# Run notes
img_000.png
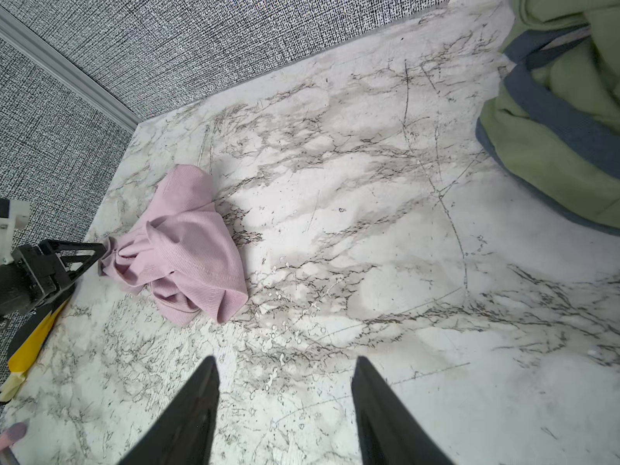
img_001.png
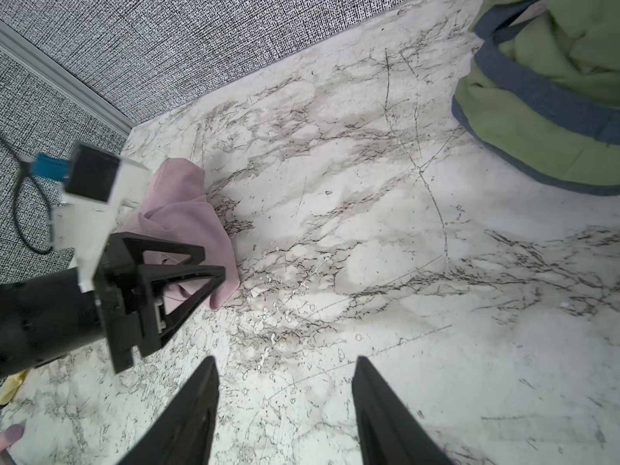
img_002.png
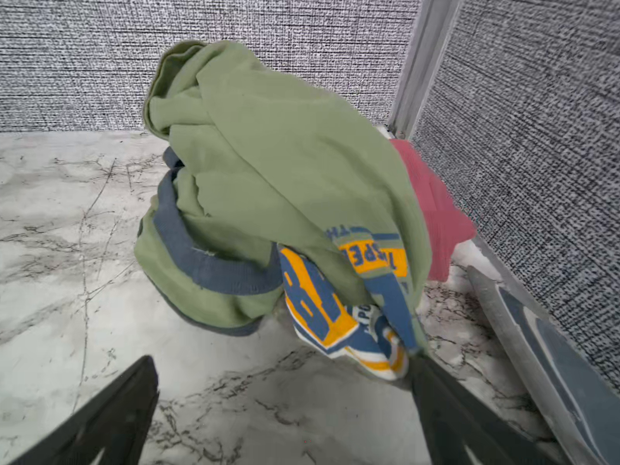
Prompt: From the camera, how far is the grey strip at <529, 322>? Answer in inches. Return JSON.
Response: {"answer_in": 7.6}

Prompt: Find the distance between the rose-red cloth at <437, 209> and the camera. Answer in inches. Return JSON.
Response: {"answer_in": 7.9}

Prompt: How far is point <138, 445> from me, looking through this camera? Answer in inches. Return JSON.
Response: {"answer_in": 3.2}

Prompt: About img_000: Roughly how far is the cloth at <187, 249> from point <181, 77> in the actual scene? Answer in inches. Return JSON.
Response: {"answer_in": 19.0}

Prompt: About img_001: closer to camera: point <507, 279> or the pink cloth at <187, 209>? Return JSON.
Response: {"answer": "point <507, 279>"}

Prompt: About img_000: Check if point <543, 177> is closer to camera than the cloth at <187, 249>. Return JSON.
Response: {"answer": true}

